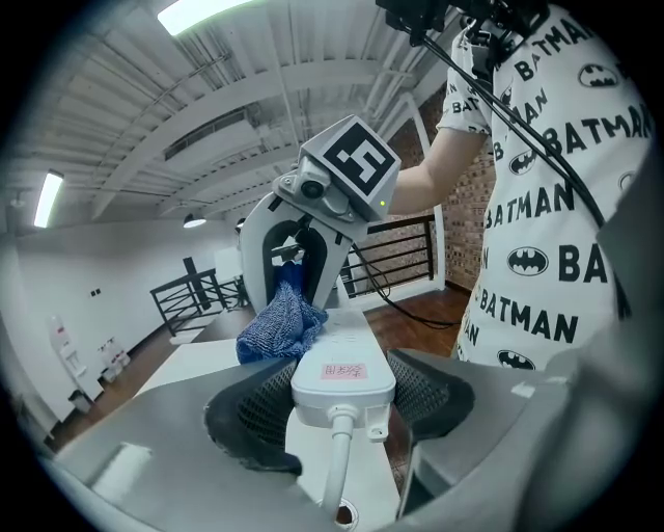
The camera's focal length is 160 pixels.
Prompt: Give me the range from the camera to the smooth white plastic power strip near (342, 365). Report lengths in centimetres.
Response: ~8.3cm

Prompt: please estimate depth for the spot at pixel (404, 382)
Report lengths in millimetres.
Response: ~67mm

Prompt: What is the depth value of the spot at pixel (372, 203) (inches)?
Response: ~5.0in

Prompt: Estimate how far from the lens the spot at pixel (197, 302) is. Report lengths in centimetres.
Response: ~222.3cm

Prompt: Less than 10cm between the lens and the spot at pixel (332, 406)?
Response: yep

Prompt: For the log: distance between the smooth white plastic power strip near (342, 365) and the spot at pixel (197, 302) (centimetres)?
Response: ~331.4cm

